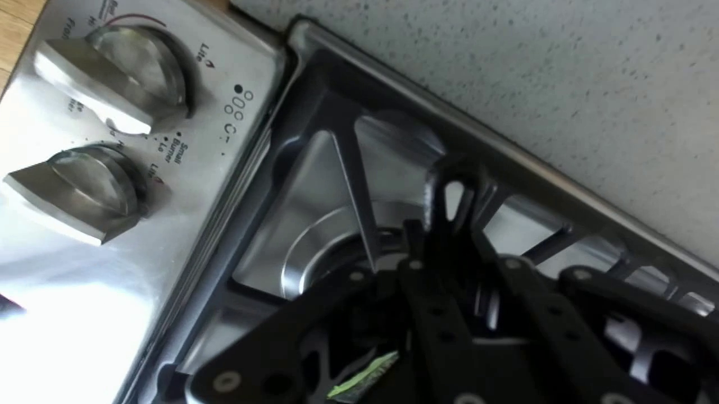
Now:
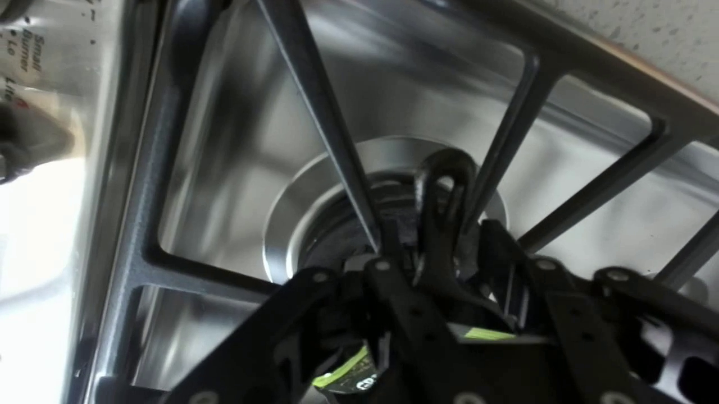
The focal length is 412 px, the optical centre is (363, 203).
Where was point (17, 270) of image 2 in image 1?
[117, 284]
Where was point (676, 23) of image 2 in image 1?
[586, 154]
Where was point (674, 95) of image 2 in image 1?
[576, 208]
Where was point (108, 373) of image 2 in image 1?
[172, 362]
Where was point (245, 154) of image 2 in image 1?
[285, 204]
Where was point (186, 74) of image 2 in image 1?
[281, 180]
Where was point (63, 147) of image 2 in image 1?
[180, 210]
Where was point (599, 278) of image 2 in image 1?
on the gripper
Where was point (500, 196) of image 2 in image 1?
hidden
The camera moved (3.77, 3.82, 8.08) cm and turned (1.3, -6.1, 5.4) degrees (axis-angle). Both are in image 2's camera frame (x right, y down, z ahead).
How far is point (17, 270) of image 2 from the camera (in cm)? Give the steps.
Same point in image 1: (117, 284)
Lens distortion: small
Corrected for the turn = (117, 284) rotated by (-1.3, 6.1, -5.4) degrees = (181, 309)
Parallax in x = 181 - 17 = 164 px
Pixels from centre = 181 - 363 = -182 px
Depth = (focal length * move right - pixels from centre * move ahead) / parallax = (412 * 3.77 - (-182) * 8.08) / 164 = (1553.24 - (-1470.56)) / 164 = 3023.8 / 164 = 18.4 cm
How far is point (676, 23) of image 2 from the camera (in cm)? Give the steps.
Same point in image 1: (586, 154)
Lens distortion: small
Corrected for the turn = (586, 154) rotated by (-1.3, 6.1, -5.4) degrees = (640, 136)
Parallax in y = 136 - 23 = 113 px
Pixels from centre = 136 - 203 = -67 px
Depth = (focal length * move down - pixels from centre * move ahead) / parallax = (412 * 3.82 - (-67) * 8.08) / 113 = (1573.84 - (-541.36)) / 113 = 2115.2 / 113 = 18.7 cm
